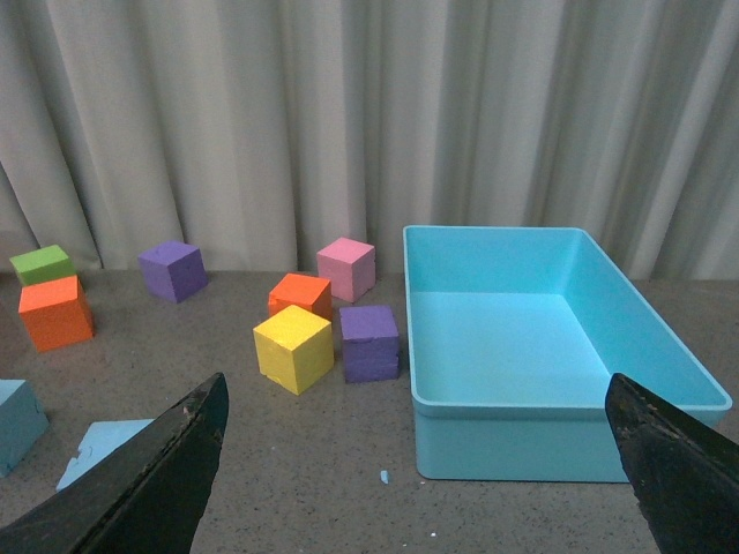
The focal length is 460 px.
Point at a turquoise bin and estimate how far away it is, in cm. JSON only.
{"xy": [524, 317], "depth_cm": 60.6}
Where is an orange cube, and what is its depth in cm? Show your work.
Position in the image: (54, 312)
Endpoints: (46, 282), (64, 345)
Size in the image = √((64 - 46)² + (345 - 282)²) = 66 px
Physical size ≈ 8.2 cm
Distance from the camera = focal length · physical size / size in the image = 460 · 8.2 / 66 = 57.2 cm
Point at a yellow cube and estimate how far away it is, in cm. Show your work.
Position in the image: (293, 341)
Endpoints: (273, 315), (317, 380)
Size in the image = √((317 - 273)² + (380 - 315)²) = 78 px
Physical size ≈ 8.5 cm
Distance from the camera = focal length · physical size / size in the image = 460 · 8.5 / 78 = 50.1 cm
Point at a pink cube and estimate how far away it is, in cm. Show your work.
Position in the image: (344, 260)
Endpoints: (345, 238), (345, 299)
Size in the image = 299 - 238 = 61 px
Physical size ≈ 9.1 cm
Distance from the camera = focal length · physical size / size in the image = 460 · 9.1 / 61 = 68.6 cm
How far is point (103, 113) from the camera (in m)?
0.588
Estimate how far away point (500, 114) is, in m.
0.648
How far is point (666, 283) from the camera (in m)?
0.699
